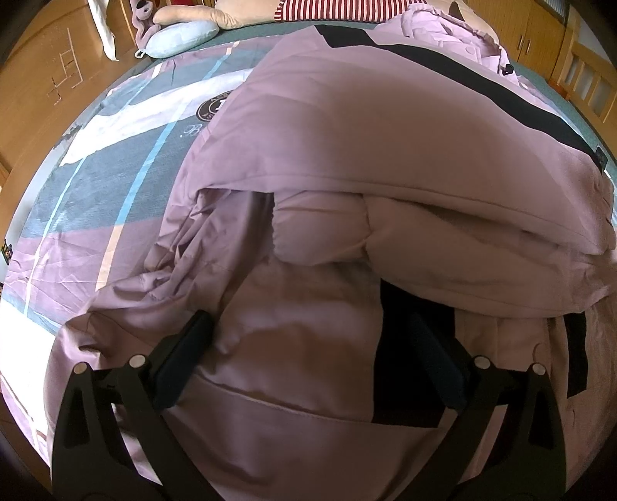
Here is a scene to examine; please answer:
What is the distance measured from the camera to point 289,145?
0.092 metres

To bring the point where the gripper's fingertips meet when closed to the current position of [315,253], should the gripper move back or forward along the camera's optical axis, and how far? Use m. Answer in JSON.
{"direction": "back", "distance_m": 0.034}

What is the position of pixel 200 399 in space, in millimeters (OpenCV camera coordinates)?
(-47, 68, 79)

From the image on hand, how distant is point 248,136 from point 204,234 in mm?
51

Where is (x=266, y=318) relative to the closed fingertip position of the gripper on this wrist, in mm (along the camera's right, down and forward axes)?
(-18, -4, -36)

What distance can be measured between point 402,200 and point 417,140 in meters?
0.027

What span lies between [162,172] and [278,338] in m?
0.189

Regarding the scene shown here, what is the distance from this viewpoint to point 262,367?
85 millimetres

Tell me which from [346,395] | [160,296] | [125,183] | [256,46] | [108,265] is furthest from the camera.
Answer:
[256,46]

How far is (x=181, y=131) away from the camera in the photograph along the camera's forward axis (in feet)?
0.704

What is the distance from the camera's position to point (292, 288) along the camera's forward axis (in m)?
0.100

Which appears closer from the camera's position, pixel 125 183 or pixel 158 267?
pixel 158 267

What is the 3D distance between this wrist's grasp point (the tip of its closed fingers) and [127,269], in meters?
0.138

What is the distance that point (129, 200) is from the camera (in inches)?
6.80

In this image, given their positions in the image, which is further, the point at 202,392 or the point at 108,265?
the point at 108,265

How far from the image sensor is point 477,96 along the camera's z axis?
0.098 meters

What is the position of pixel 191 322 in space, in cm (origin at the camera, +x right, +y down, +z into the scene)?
(-5.0, 3.3, 8.8)

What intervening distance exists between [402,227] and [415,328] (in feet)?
0.145

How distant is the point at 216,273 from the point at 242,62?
1.293ft

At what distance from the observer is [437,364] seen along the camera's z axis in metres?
0.073

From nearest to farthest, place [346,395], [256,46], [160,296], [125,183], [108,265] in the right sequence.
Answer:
[346,395], [160,296], [108,265], [125,183], [256,46]

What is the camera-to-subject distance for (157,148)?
0.206 m

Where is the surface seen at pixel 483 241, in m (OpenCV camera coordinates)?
(0.082, -0.002, 0.089)

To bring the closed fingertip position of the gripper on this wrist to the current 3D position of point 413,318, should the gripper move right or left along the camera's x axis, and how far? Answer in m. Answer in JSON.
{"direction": "right", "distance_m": 0.046}

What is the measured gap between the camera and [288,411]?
0.077 m

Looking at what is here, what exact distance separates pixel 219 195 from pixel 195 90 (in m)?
0.289

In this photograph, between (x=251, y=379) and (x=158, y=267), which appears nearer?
(x=251, y=379)
